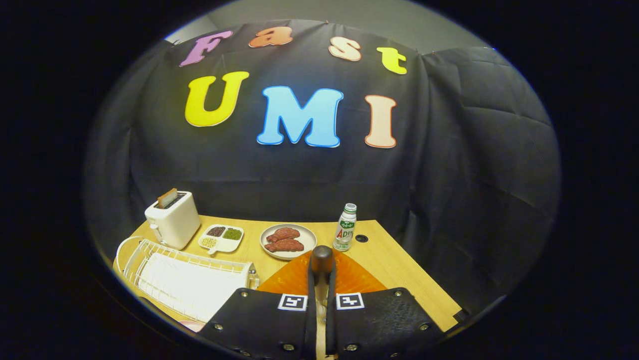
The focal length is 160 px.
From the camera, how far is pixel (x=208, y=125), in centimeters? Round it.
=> 55
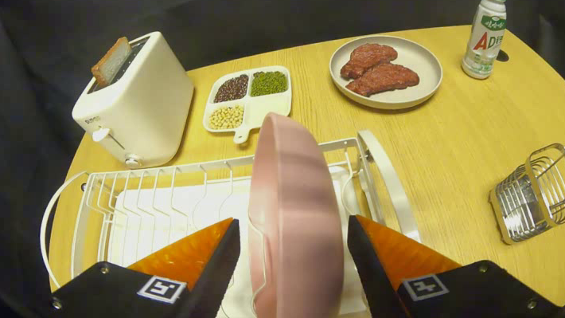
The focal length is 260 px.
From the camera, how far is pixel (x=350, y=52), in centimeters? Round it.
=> 45
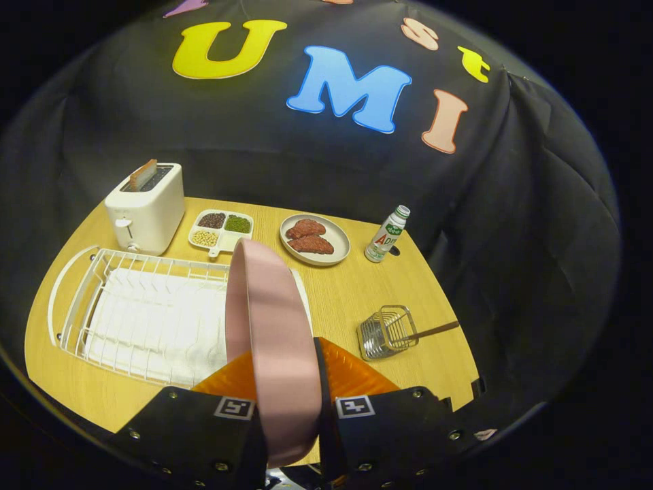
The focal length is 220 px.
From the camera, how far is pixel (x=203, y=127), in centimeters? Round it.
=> 49
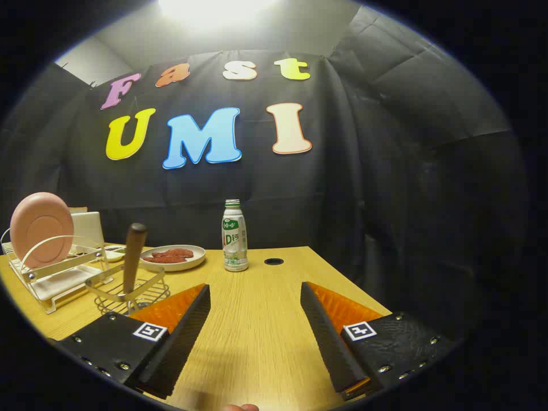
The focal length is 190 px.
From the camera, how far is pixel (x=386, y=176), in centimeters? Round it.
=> 60
